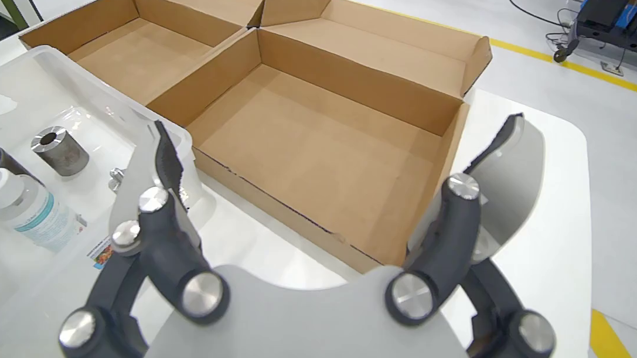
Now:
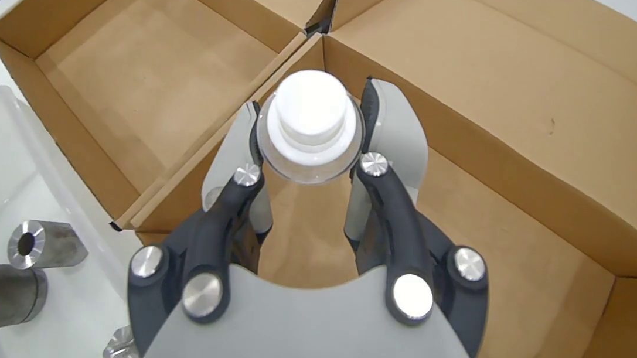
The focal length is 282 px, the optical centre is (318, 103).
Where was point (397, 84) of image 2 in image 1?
[299, 46]
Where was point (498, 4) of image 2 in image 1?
[365, 27]
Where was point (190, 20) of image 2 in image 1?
[169, 42]
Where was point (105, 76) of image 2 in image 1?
[104, 72]
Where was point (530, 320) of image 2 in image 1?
[391, 160]
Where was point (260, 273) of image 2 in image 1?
[218, 157]
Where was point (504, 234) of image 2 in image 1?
[371, 123]
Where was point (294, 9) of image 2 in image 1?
[240, 20]
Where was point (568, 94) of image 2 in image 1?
[397, 54]
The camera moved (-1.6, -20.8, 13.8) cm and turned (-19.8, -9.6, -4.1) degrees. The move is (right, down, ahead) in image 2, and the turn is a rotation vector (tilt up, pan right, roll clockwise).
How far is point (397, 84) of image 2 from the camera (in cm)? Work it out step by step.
Match in image 1: (299, 46)
Lens distortion: small
Without the rotation = (299, 46) rotated by (19.8, 9.6, 4.1) degrees = (356, -68)
Parallax in y = -68 - 84 = -152 px
Pixels from centre = -68 - 103 = -171 px
Depth = (focal length · move down - pixels from centre · move ahead) / parallax = (282 · (-20.8) - (-171) · 13.8) / (-152) = (-5865.6 - (-2359.8)) / (-152) = -3505.8 / (-152) = 23.1 cm
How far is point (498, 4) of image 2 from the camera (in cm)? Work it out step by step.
Match in image 1: (365, 27)
Lens distortion: too large to triangulate
Depth ≈ 32.7 cm
